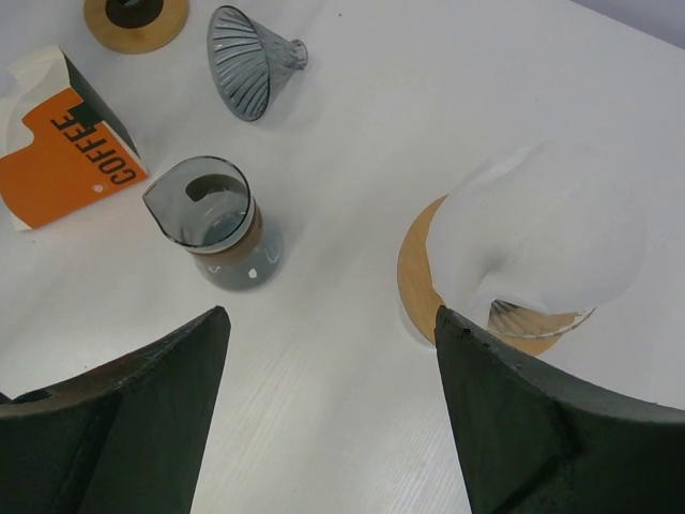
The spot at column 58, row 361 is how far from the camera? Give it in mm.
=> 398 mm
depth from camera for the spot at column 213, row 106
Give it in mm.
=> 471 mm
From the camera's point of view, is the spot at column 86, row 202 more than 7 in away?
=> yep
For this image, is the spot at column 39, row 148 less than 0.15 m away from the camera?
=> nope
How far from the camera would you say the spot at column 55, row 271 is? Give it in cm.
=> 42.1 cm
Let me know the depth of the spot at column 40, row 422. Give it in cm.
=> 5.4 cm
